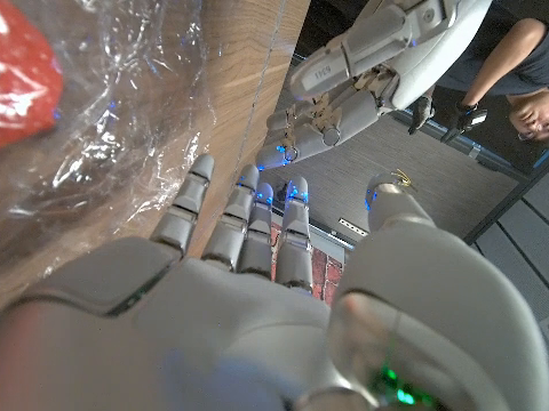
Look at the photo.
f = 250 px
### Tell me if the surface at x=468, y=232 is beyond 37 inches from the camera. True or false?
True.

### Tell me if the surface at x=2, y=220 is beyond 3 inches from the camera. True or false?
True.

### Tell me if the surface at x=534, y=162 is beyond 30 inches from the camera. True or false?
True.

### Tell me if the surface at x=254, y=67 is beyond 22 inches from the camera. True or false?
False.

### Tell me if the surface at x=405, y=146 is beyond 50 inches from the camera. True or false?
True.

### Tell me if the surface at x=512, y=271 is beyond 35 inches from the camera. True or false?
True.

